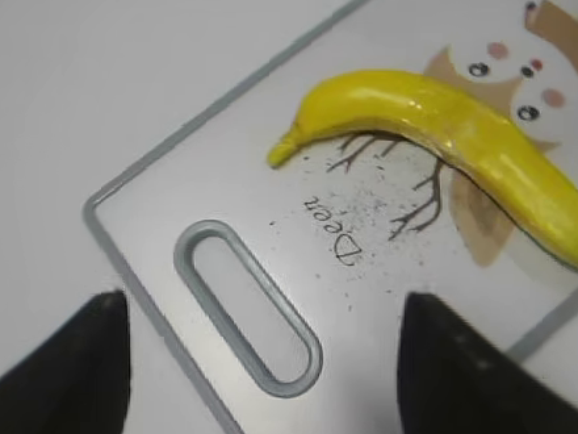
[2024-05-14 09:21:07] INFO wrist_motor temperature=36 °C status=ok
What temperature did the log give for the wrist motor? The log gave the wrist motor temperature as 36 °C.
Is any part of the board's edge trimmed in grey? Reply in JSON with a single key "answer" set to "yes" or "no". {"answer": "yes"}
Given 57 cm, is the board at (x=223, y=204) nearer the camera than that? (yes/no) yes
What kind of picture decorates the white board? A cartoon deer with antlers
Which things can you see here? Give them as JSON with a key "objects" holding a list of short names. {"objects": ["yellow banana", "white board with grey edging", "dark gripper fingers"]}
